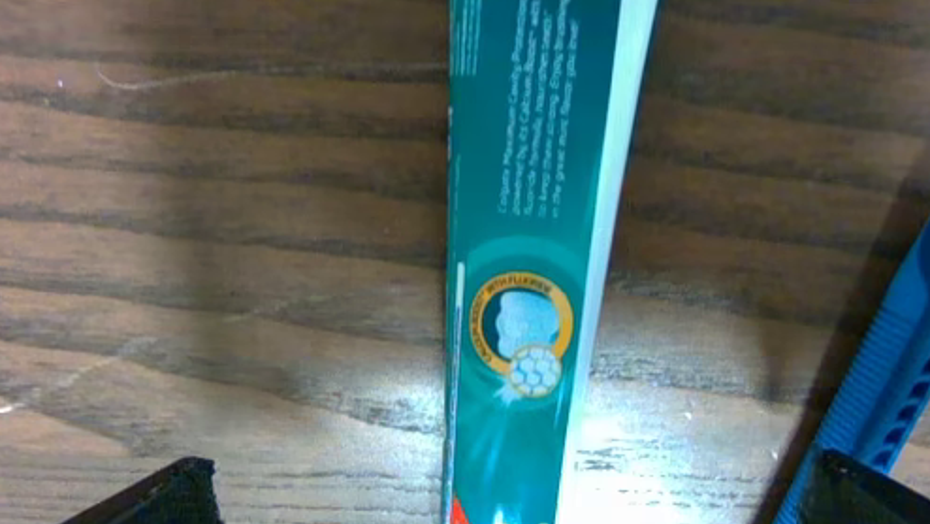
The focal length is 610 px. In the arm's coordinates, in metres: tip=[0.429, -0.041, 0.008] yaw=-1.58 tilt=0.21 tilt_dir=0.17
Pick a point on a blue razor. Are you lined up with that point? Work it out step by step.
Blue razor: pixel (908, 383)
Spot straight below the gripper: (491, 487)
Gap right in the picture: about 0.064 m
Gap up in the picture: about 0.018 m
Picture right, in the arm's axes = (cos(yaw), sin(yaw)) = (cos(-1.58), sin(-1.58)) = (-0.009, -1.000)
Picture up, in the arm's axes = (-sin(yaw), cos(yaw)) = (1.000, -0.009)
Move = gap right * picture right + gap up * picture up = 0.064 * (-0.009, -1.000) + 0.018 * (1.000, -0.009) = (0.017, -0.064) m
New position = tip + move = (0.429, -0.041) + (0.017, -0.064) = (0.446, -0.105) m
Distance to move = sqrt(0.017^2 + (-0.064)^2) = 0.066 m
Lined up (within 0.02 m)? 0.066 >= 0.02, so no
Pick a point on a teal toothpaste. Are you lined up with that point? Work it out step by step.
Teal toothpaste: pixel (537, 270)
Spot straight below the gripper: (491, 487)
Gap right in the picture: about 0.006 m
Gap up in the picture: about 0.036 m
Picture right, in the arm's axes = (cos(yaw), sin(yaw)) = (cos(-1.58), sin(-1.58)) = (-0.009, -1.000)
Picture up, in the arm's axes = (-sin(yaw), cos(yaw)) = (1.000, -0.009)
Move = gap right * picture right + gap up * picture up = 0.006 * (-0.009, -1.000) + 0.036 * (1.000, -0.009) = (0.036, -0.006) m
New position = tip + move = (0.429, -0.041) + (0.036, -0.006) = (0.465, -0.047) m
Distance to move = sqrt(0.036^2 + (-0.006)^2) = 0.036 m
Lined up (within 0.02 m)? 0.036 >= 0.02, so no
